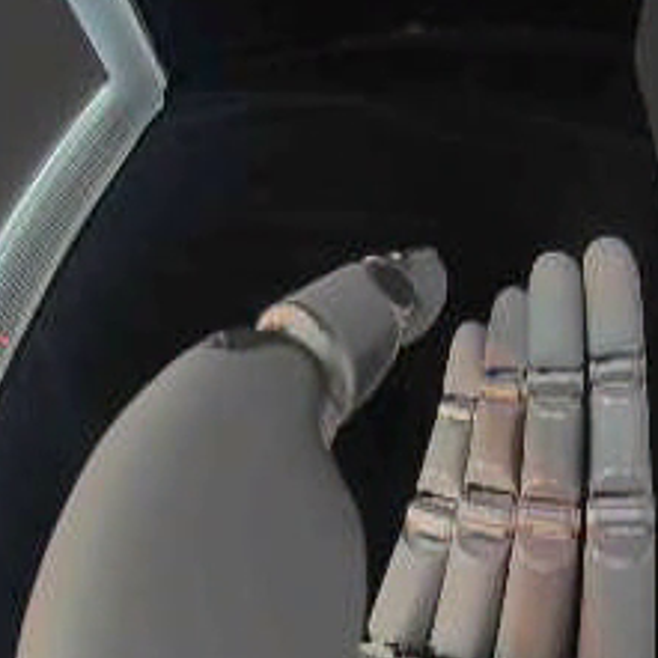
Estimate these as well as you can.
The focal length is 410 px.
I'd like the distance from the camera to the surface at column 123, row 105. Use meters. 1.48 meters
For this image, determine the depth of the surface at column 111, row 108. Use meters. 1.45 meters
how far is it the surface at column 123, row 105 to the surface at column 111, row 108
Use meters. 0.05 meters
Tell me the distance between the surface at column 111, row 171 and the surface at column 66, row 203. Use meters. 0.21 meters
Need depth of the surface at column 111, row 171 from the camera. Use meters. 1.47 meters
